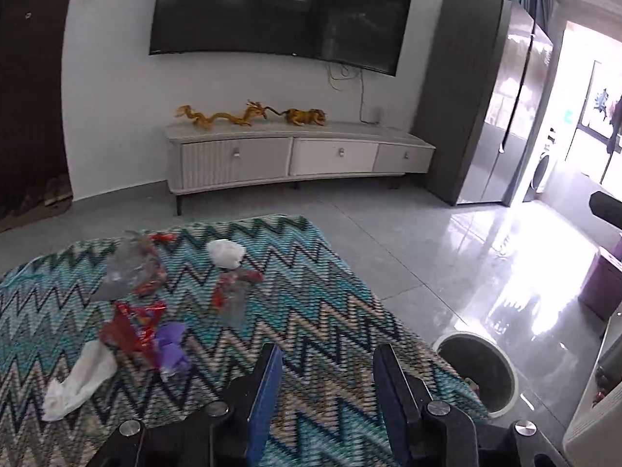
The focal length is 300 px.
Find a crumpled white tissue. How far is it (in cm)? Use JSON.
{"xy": [226, 252], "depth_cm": 39.2}
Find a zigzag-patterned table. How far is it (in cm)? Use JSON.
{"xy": [332, 307], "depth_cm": 38.5}
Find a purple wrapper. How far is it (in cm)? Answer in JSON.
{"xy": [172, 346], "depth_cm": 25.6}
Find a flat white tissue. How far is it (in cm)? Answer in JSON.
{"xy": [80, 380], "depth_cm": 21.2}
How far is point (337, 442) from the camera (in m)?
0.247
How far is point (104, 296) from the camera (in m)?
0.317
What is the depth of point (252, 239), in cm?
46.7
